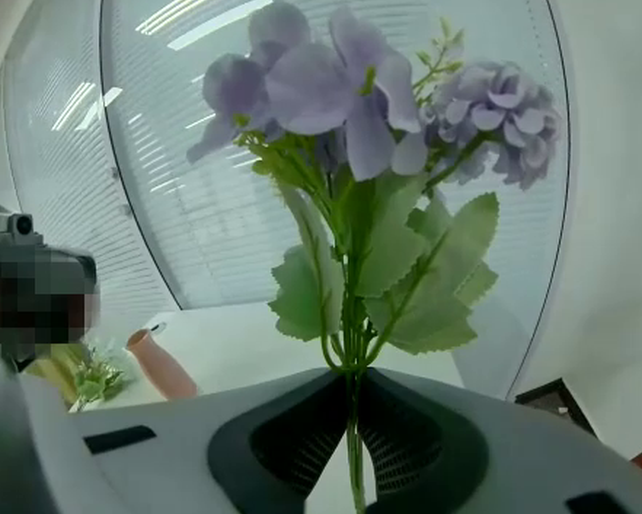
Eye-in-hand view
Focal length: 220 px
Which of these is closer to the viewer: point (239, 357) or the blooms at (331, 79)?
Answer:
blooms at (331, 79)
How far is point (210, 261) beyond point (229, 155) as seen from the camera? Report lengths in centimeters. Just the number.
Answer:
12.3
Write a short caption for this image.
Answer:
Gripper holding a flower bunch
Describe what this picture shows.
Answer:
A gripper holds a bunch of artificial-looking flowers by the stems in front of a white table and glass panels with blinds.
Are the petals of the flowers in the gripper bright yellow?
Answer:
No, they're pale purple.
